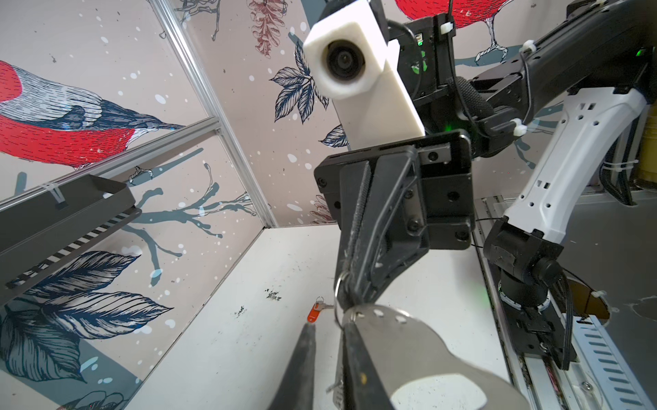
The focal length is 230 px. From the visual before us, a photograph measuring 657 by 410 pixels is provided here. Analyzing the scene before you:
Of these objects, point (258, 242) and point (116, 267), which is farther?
point (258, 242)

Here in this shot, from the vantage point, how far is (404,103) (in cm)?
13.7

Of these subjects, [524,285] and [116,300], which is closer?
[524,285]

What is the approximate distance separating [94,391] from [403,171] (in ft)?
2.455

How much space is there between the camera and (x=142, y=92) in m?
0.616

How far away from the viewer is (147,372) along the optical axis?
1.853ft

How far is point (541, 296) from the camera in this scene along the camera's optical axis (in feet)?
1.212

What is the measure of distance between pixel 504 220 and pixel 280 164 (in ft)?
2.147

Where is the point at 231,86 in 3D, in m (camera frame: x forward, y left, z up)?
(0.726, 0.301, 0.332)

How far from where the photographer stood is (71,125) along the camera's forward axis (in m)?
0.493

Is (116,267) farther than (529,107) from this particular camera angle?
Yes

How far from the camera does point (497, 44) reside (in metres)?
0.479

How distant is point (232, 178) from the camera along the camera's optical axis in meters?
0.857

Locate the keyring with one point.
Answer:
(314,314)

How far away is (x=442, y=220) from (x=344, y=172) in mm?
70

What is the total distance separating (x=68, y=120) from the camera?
490 mm

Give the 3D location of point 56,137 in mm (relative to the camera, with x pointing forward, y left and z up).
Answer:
(472, 555, 119)

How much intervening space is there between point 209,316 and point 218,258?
193 millimetres
